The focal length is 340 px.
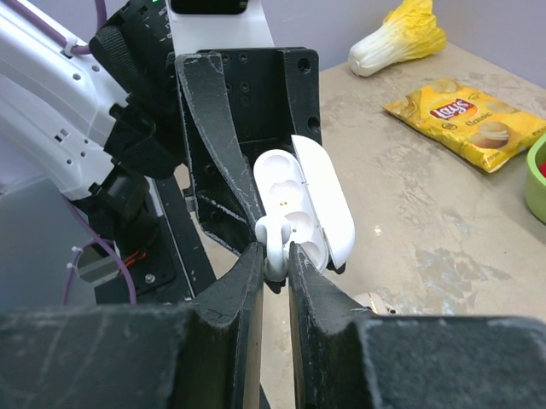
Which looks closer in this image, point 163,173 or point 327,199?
point 327,199

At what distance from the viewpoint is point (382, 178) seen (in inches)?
21.74

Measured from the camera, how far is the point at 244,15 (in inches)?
7.30

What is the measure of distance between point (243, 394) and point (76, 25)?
68.1cm

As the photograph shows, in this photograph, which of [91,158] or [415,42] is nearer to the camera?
[91,158]

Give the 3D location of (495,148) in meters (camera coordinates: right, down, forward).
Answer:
(0.330, -0.094, 0.509)

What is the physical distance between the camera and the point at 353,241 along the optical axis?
14.9cm

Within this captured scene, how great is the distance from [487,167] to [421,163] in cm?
9.8

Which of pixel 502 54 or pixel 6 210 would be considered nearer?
pixel 6 210

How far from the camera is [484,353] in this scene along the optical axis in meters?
0.031

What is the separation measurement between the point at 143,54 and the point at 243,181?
136mm

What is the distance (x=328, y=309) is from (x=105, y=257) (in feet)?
1.736

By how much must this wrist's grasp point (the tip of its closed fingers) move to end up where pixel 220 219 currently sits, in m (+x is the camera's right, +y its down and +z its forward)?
(-0.034, -0.012, 0.051)

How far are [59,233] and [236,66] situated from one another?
1.773 feet

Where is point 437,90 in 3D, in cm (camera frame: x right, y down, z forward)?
(30.9, -23.3, 65.2)

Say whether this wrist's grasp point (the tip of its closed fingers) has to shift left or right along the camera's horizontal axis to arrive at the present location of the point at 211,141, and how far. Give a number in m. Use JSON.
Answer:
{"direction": "left", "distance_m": 0.032}

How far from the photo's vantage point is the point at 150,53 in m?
0.226

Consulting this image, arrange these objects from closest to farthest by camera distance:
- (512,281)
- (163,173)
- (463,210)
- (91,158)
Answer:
(163,173) → (91,158) → (512,281) → (463,210)

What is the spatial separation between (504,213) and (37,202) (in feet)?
2.612

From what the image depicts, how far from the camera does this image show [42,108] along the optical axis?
344 millimetres

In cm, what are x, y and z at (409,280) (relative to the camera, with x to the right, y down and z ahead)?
(17.0, 9.3, 43.9)

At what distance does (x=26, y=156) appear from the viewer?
0.368 metres

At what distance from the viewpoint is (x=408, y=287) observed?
43.3 centimetres

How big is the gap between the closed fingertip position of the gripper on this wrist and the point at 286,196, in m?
0.028

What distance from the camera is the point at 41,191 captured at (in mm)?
645

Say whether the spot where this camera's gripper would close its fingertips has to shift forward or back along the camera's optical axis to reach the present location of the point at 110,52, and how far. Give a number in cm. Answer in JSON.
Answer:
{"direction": "forward", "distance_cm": 7.5}

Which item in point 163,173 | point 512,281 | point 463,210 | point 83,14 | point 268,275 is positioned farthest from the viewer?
point 83,14
